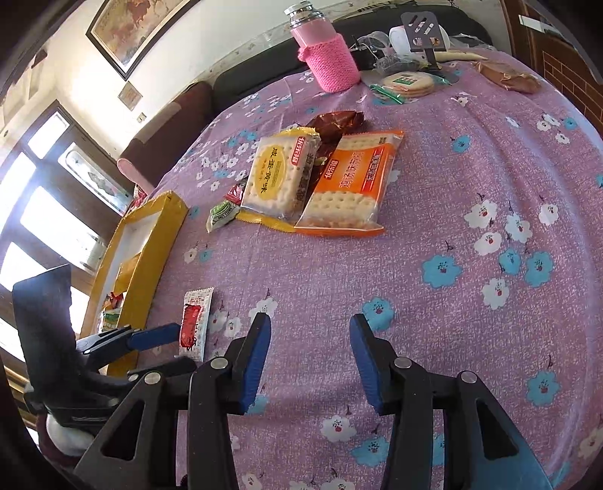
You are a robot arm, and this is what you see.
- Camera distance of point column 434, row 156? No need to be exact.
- 7 inches
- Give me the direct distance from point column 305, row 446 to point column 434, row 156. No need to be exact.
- 10 inches
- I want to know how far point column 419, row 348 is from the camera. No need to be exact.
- 4 inches
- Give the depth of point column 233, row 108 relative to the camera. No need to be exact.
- 23 inches
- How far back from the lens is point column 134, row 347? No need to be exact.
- 6 inches
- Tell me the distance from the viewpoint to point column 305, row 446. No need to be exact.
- 4 inches
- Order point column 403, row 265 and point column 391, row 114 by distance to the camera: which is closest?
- point column 403, row 265
